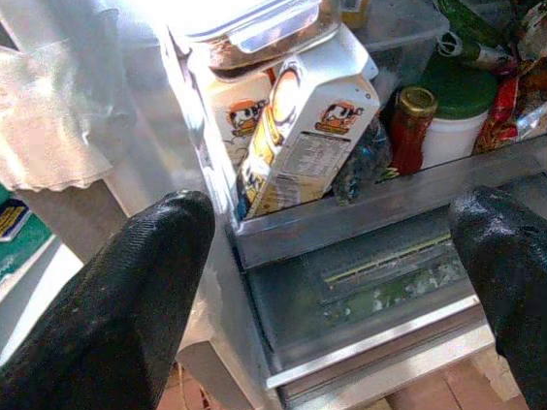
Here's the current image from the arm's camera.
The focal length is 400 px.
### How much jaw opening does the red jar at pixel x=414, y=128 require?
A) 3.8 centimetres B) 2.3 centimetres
A)

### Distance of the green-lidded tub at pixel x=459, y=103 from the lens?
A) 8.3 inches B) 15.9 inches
B)

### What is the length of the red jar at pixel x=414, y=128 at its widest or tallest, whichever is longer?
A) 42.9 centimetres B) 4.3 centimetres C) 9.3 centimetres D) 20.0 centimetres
C)

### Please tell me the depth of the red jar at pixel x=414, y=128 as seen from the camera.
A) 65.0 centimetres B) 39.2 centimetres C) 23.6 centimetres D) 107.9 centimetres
B)

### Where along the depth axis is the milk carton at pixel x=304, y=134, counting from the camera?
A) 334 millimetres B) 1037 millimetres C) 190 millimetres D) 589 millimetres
A)

